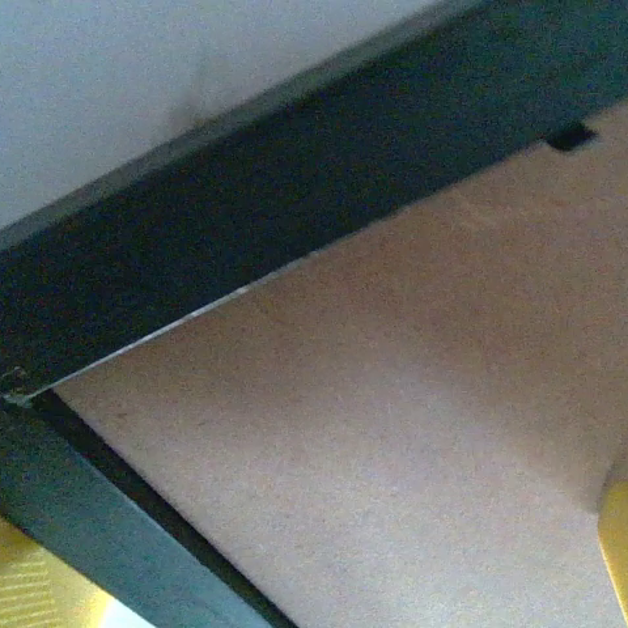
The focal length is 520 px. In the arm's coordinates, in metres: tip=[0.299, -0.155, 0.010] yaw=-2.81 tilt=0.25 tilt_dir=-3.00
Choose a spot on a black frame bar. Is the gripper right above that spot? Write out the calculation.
Black frame bar: at (463, 85)
Going straight down, the gripper lands at: (362, 505)
Gap right in the image ≈ 0.009 m
Gap up in the image ≈ 0.070 m
Image right, in the arm's axes = (cos(yaw), sin(yaw)) = (cos(-2.81), sin(-2.81)) = (-0.946, -0.326)
Image up, in the arm's axes = (-sin(yaw), cos(yaw)) = (0.326, -0.946)
Move = gap right * image right + gap up * image up = 0.009 * (-0.946, -0.326) + 0.070 * (0.326, -0.946) = (0.014, -0.069) m
New position = tip + move = (0.299, -0.155) + (0.014, -0.069) = (0.313, -0.224) m
Length of the move = sqrt(0.014^2 + (-0.069)^2) = 0.070 m
Lined up (within 0.02 m)? 0.070 >= 0.02, so no
